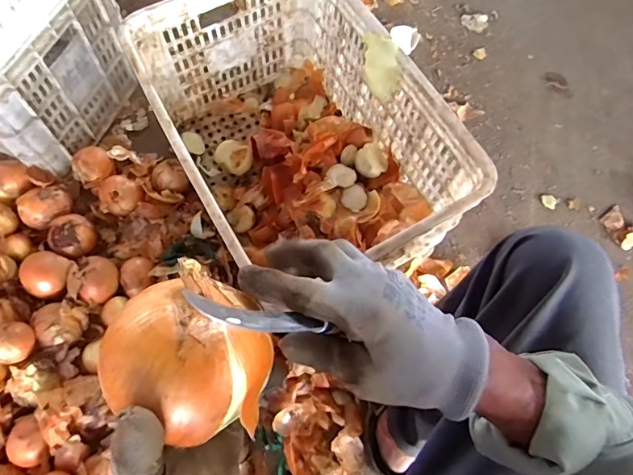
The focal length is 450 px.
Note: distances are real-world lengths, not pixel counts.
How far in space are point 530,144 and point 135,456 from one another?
917 mm

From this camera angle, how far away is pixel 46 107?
739 mm

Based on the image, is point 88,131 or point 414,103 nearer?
point 414,103

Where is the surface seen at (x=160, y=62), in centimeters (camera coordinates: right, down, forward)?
(-27.2, -30.4, 75.3)

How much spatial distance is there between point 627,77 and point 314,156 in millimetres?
683

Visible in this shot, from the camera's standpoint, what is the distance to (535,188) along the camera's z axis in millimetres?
895

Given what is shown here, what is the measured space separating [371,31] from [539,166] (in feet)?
1.506

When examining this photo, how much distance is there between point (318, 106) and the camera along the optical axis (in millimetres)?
929

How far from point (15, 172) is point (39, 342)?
1.024 feet

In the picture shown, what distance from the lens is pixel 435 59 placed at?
1009mm

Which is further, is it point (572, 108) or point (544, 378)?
point (572, 108)

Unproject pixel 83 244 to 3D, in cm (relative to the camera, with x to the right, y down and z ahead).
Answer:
(-41.6, 1.2, 78.7)

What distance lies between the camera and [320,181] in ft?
2.573

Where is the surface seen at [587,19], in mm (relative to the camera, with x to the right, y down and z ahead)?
(598, -484, 1008)

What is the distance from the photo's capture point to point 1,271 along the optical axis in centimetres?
72.3

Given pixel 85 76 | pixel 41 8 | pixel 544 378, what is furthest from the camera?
pixel 85 76

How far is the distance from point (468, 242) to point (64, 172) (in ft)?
2.559

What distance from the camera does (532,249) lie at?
17.33 inches

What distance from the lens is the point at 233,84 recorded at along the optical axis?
0.909 m

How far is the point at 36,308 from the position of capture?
0.742 meters

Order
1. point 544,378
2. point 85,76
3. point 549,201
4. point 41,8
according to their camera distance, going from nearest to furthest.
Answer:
1. point 544,378
2. point 41,8
3. point 85,76
4. point 549,201

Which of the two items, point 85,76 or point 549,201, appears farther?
point 549,201

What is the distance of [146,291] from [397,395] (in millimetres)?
170
